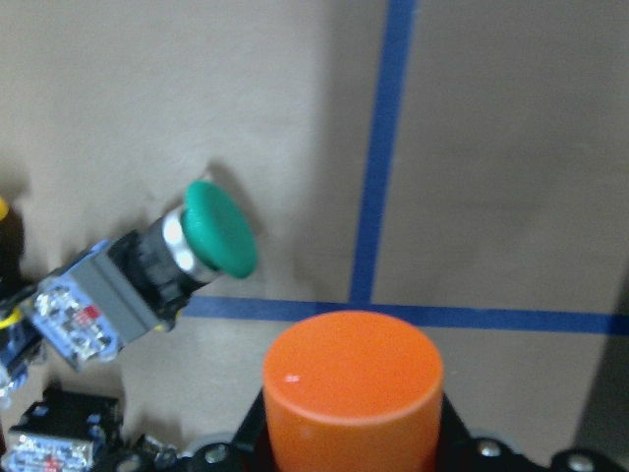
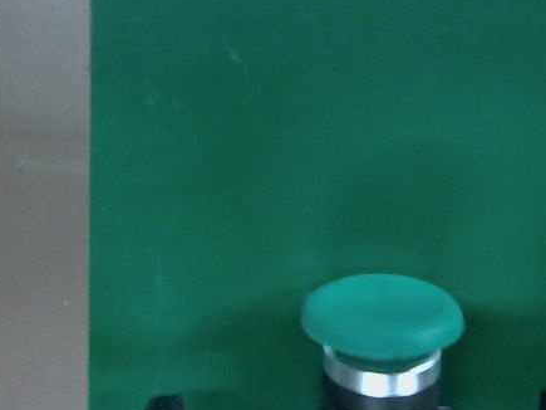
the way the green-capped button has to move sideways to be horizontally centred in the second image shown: left.
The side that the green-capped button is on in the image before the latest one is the left.
